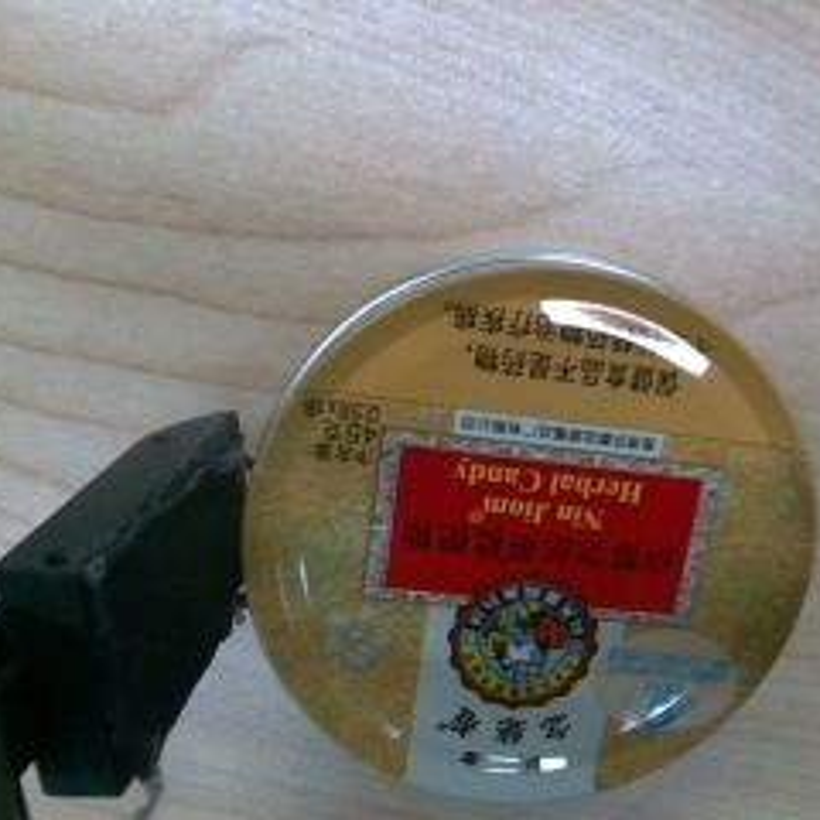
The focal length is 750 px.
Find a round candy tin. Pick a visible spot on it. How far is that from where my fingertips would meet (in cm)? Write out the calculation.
Where the fingertips would meet: pixel (542, 452), depth ≈ 11.2 cm
Round candy tin: pixel (527, 524), depth ≈ 8.8 cm
Forward = object depth - fingertip depth = 8.8 - 11.2 = -2.4 cm
Right of the fingertips ≈ -0.4 cm
Down from the fingertips ≈ 0.7 cm
Total distance = √(forward² + right² + down²) = √((-2.4)² + (-0.4)² + 0.7²) = 2.5 cm
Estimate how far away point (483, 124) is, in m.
0.100
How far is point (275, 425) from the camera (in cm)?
7.4
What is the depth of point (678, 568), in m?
0.091
